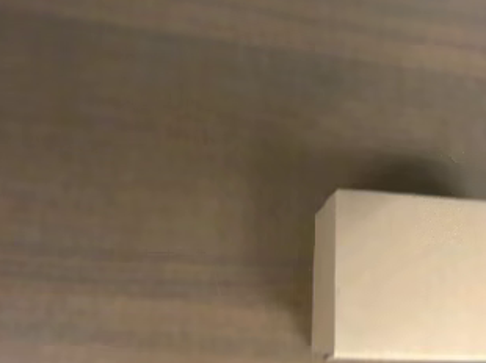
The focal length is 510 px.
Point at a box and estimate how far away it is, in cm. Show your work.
Pixel: (431, 263)
Opposite edges: (433, 360), (437, 198)
Apparent size = √((437 - 433)² + (360 - 198)²) = 162 px
Actual size ≈ 13.7 cm
Distance from the camera = focal length · actual size / apparent size = 510 · 13.7 / 162 = 43.1 cm
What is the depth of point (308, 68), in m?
0.555
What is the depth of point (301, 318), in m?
0.502
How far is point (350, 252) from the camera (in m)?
0.416
